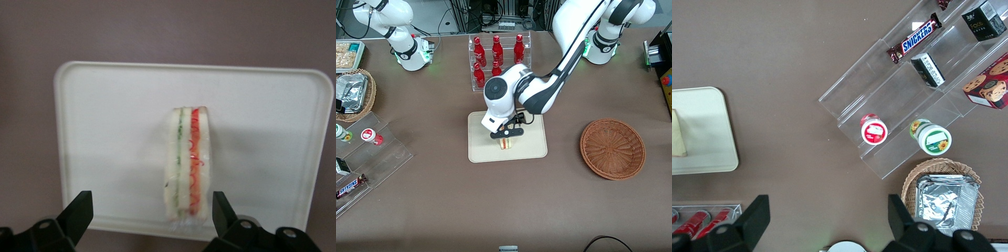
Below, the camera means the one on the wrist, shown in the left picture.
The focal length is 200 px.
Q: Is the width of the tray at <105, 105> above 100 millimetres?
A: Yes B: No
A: A
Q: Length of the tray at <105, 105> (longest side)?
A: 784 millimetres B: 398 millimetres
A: B
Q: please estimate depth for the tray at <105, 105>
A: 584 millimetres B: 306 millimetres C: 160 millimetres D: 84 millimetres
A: B
